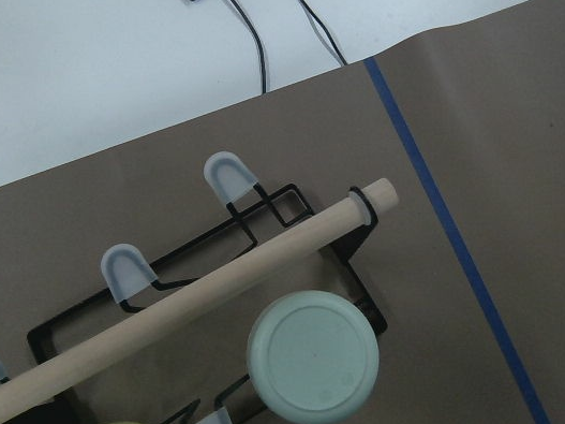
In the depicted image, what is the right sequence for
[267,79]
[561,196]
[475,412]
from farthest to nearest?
[267,79], [561,196], [475,412]

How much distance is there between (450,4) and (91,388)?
20.96 inches

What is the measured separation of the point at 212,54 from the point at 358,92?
20.5 cm

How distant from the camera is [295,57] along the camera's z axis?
550mm

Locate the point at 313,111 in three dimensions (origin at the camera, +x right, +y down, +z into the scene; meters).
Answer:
(0.027, -0.086, 0.424)

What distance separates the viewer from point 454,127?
41.6 centimetres

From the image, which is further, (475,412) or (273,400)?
(475,412)

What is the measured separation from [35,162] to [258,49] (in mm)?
268

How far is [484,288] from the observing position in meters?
0.386

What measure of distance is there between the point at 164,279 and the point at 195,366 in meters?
0.071

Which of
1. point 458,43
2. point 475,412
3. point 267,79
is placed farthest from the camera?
point 267,79

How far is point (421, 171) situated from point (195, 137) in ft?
0.629

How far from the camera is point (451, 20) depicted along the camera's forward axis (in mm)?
558

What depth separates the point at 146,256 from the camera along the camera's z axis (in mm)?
402

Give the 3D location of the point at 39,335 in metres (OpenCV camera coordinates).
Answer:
(-0.183, 0.093, 0.382)

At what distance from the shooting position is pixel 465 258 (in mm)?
392

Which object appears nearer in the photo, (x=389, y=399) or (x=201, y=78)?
(x=389, y=399)

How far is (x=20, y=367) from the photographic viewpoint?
382mm

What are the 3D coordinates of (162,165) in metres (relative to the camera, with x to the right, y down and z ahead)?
(-0.100, -0.039, 0.418)

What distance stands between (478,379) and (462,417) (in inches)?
1.17

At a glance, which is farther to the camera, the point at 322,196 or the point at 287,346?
the point at 322,196

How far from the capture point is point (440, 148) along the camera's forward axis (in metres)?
0.412

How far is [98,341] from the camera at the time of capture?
0.207 m
